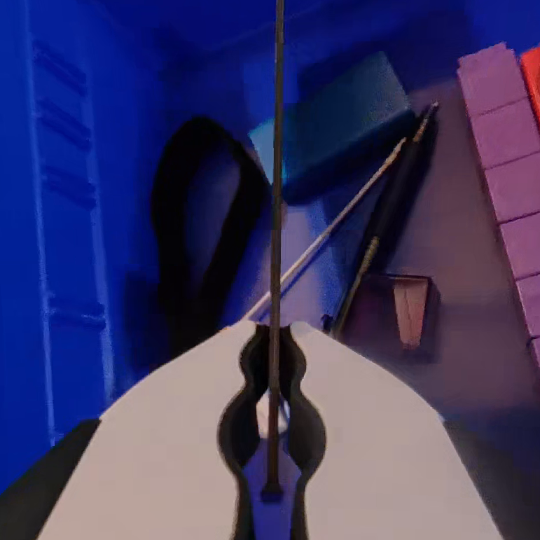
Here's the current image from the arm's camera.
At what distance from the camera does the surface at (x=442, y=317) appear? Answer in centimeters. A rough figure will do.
Approximately 21 cm
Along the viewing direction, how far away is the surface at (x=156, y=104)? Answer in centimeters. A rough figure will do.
Approximately 28 cm
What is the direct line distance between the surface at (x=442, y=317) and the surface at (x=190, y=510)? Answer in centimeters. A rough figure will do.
Approximately 16 cm
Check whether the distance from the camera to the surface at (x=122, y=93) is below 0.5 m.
Yes
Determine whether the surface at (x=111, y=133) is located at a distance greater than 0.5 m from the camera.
No
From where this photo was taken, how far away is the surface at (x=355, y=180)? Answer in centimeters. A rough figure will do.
Approximately 24 cm
